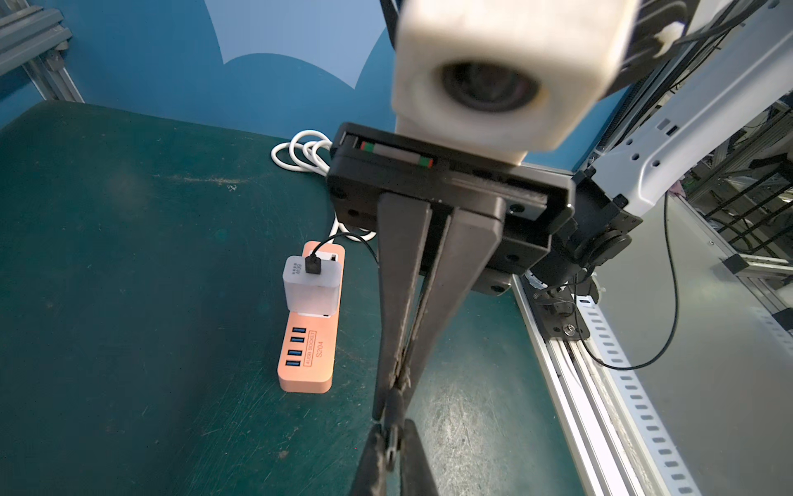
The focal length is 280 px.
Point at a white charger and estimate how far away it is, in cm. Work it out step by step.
Pixel: (312, 286)
Edges: (284, 285), (339, 287)
Size in pixels = sqrt((339 - 284)^2 + (287 - 285)^2) = 55 px
Physical size: about 4.9 cm
Distance = focal length * physical size / size in pixels = 280 * 4.9 / 55 = 24.9 cm
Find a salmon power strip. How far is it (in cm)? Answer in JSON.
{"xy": [306, 343], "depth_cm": 26.4}
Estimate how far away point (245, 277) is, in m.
0.31
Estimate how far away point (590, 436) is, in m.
0.30
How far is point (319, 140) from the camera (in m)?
0.49
